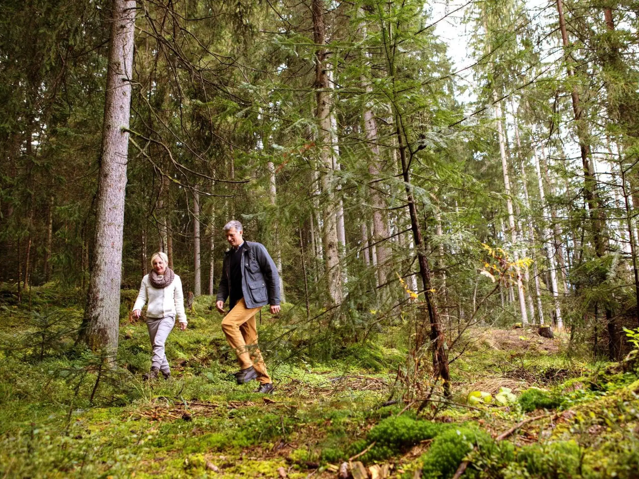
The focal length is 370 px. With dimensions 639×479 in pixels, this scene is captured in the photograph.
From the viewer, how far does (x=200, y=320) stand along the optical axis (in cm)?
1150

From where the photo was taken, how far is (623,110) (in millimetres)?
9436

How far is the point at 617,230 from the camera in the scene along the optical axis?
6.26 metres

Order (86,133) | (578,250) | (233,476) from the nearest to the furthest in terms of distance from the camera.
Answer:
(233,476), (578,250), (86,133)

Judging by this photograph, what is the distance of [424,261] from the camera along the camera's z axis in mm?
3836

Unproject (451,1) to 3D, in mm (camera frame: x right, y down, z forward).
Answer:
(1475, -2661, 4109)

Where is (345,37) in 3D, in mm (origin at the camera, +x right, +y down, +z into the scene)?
(703, -5342, 9831)

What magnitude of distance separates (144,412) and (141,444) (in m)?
1.14

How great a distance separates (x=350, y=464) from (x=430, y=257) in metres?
2.20

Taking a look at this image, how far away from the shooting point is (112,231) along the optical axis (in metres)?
6.57

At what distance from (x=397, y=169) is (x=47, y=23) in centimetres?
704

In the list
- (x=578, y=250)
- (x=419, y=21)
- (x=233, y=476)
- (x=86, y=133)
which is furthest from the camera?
(x=86, y=133)

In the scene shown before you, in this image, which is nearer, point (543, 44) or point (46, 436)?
point (46, 436)

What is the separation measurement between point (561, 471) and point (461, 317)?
2.60m

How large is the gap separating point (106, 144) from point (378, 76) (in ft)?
16.2

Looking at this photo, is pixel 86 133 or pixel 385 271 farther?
pixel 86 133

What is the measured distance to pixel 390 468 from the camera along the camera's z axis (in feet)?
7.62

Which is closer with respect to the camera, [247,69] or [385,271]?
[385,271]

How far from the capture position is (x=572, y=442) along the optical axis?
1781 mm

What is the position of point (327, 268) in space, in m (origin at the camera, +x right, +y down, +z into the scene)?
(0.21, 0.68, 8.87)

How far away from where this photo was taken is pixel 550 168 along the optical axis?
647 centimetres

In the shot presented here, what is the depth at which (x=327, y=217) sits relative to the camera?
4488 mm

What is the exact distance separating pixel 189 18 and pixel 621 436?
929 centimetres
